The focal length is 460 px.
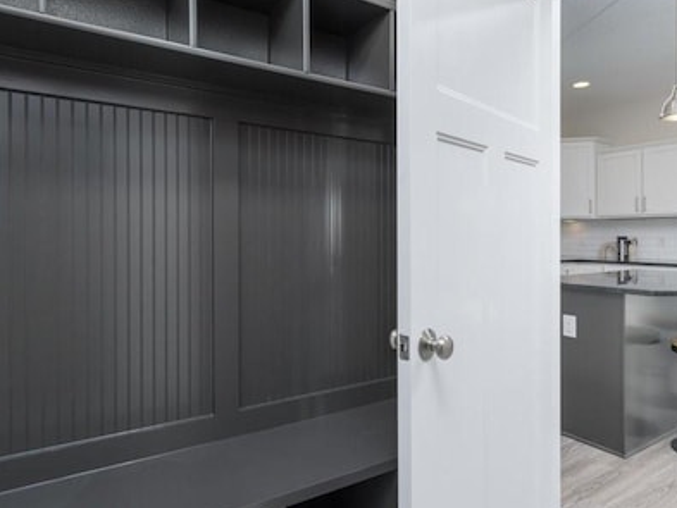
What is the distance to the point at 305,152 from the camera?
5.55 feet

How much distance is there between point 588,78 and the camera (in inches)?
182

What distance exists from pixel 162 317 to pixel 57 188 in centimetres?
47

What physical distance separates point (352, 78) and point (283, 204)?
1.73ft

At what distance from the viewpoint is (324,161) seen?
1735 millimetres

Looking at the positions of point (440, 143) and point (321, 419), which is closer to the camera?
point (440, 143)

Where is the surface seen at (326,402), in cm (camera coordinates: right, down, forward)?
(-4, 54, 174)

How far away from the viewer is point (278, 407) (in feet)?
5.37

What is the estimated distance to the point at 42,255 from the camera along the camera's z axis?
4.26 ft

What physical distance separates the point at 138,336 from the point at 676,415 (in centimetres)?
309

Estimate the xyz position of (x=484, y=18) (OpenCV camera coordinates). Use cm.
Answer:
(41, -66, 126)

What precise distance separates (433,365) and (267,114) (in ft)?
3.31

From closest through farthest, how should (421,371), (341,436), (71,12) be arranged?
(421,371) < (71,12) < (341,436)

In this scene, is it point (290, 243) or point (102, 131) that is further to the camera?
point (290, 243)

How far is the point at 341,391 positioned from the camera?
5.82 feet

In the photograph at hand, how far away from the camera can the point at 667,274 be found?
329 cm

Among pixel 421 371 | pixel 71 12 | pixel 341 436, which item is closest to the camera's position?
pixel 421 371

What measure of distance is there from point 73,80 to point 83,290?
586mm

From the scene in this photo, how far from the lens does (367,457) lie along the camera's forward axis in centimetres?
141

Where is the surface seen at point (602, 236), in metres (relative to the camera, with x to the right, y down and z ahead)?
(3.43, -0.23, 5.89)

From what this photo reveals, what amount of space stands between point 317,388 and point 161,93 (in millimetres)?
1129

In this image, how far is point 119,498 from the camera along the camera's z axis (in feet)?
4.00

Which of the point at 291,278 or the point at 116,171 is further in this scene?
the point at 291,278
